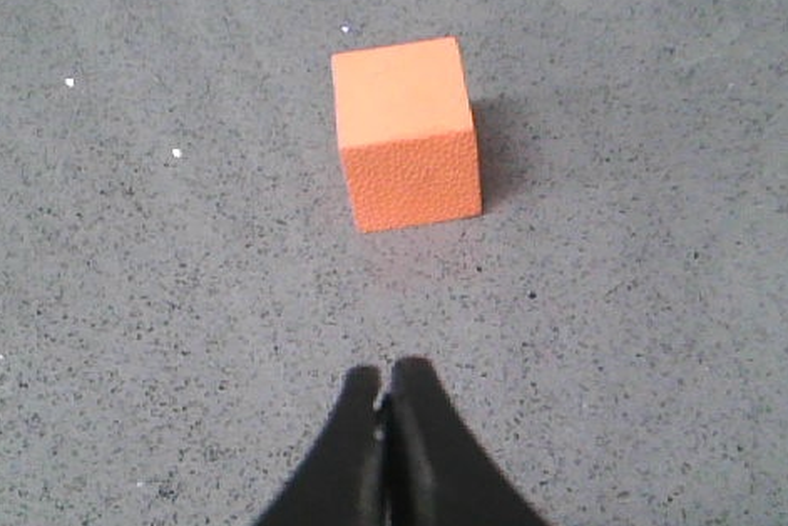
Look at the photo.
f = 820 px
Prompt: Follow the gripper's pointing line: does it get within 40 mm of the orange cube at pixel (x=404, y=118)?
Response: Yes

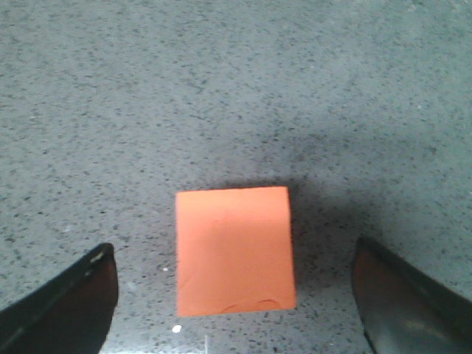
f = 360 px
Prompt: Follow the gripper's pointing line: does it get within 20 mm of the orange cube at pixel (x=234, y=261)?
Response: No

